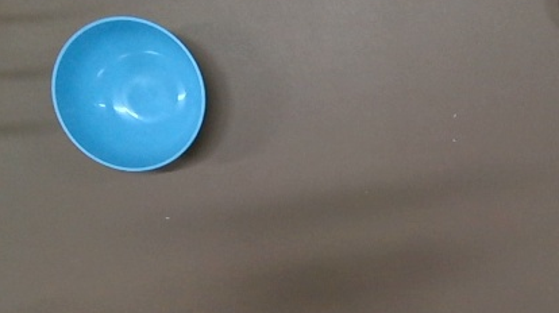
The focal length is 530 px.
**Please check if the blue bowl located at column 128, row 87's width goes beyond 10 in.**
no

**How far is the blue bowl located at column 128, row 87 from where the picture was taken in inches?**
19.7 in

